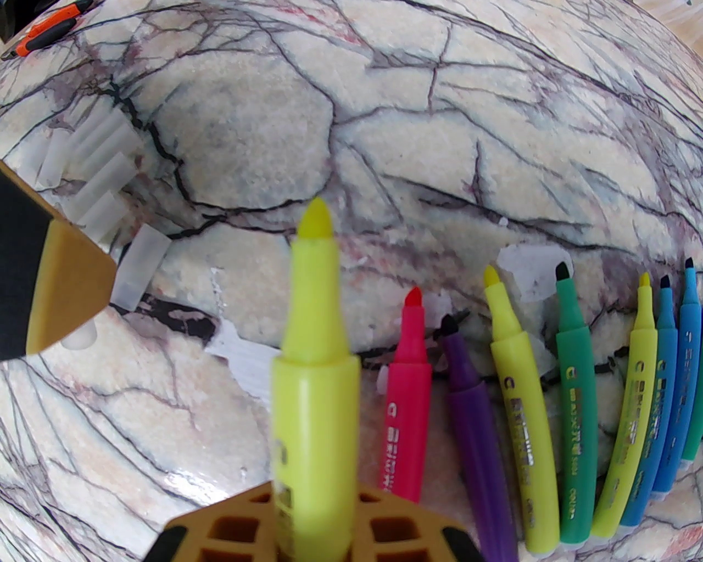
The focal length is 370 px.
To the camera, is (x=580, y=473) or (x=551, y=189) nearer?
(x=580, y=473)

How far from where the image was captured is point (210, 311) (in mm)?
142

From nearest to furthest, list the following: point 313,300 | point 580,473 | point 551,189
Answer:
1. point 313,300
2. point 580,473
3. point 551,189

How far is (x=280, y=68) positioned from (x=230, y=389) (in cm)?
15.4

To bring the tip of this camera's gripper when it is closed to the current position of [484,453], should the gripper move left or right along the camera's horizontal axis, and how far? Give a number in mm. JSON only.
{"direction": "right", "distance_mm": 55}

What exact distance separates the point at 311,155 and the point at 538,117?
4.51 inches

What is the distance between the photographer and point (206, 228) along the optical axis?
0.150m

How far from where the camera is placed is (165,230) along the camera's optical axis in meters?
0.153

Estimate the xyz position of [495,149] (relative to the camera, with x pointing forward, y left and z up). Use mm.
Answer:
(140, -79, 59)

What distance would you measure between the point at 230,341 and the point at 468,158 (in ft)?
0.405

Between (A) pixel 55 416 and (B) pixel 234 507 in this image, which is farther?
(A) pixel 55 416

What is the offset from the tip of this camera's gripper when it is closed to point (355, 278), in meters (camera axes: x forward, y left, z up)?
(0.047, -0.012, 0.051)

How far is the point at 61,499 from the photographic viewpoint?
133 mm

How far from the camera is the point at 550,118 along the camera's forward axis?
0.459ft

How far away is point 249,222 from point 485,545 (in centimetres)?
16.0

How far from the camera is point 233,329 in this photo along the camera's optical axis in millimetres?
139

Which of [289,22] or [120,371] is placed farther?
[289,22]

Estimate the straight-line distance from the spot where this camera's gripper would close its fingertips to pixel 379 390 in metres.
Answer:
0.044

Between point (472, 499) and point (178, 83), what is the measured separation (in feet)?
0.793

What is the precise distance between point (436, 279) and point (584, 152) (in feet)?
0.352

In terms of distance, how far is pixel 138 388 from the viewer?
140 millimetres

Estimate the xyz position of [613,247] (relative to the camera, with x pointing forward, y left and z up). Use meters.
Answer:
(0.123, -0.134, 0.017)

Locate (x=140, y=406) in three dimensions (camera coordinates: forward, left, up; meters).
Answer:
(0.138, 0.075, -0.052)

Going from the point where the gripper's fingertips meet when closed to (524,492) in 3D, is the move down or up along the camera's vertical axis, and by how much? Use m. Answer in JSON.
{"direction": "down", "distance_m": 0.028}

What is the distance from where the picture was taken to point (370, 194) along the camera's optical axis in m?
0.143

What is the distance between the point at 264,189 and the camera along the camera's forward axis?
0.150 meters

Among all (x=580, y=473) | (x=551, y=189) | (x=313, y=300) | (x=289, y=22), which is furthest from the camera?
(x=289, y=22)
